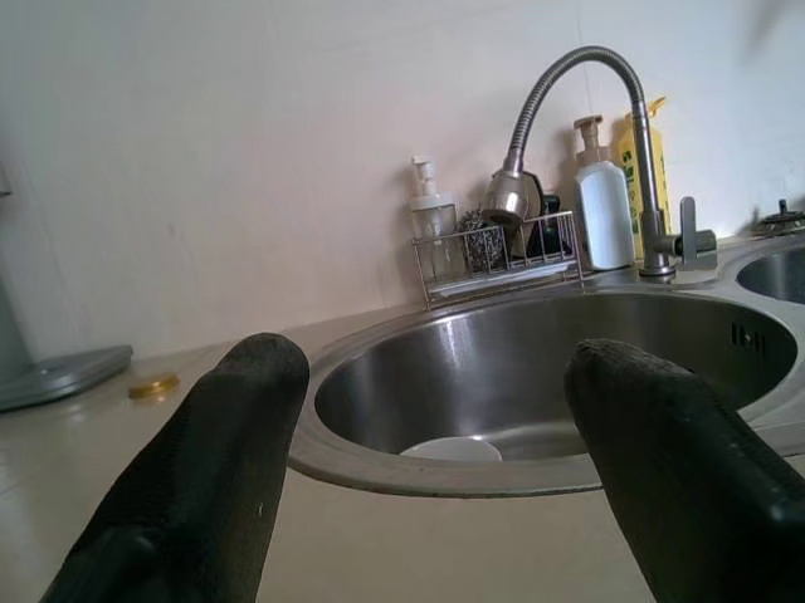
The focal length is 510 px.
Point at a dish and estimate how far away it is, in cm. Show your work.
Position in the image: (452, 447)
Opposite edges: (405, 449), (498, 449)
Apparent size = 498 − 405 = 93 px
Physical size ≈ 9.7 cm
Depth = focal length × physical size ÷ apparent size = 510 × 9.7 ÷ 93 = 53.2 cm
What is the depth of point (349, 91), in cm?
65.0
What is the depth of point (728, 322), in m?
0.444
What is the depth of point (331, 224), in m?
0.680
